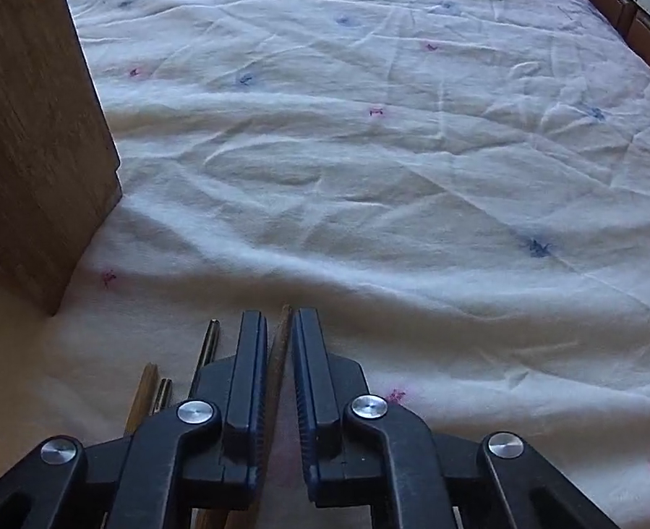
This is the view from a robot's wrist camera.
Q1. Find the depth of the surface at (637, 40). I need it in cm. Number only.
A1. 23.9

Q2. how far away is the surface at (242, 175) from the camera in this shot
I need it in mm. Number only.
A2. 159

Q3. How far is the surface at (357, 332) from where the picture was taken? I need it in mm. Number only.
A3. 129

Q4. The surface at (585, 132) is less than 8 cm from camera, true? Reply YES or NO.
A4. NO

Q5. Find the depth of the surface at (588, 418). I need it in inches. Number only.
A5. 4.4

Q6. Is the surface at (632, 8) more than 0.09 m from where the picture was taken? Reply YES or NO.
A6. YES

